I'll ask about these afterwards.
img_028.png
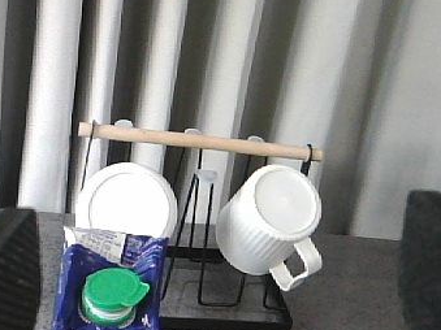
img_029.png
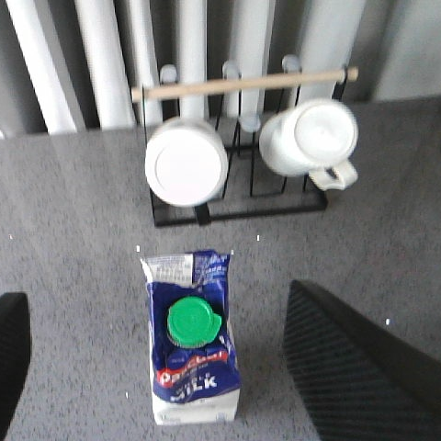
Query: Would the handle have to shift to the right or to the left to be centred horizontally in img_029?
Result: Left
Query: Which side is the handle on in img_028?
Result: Right
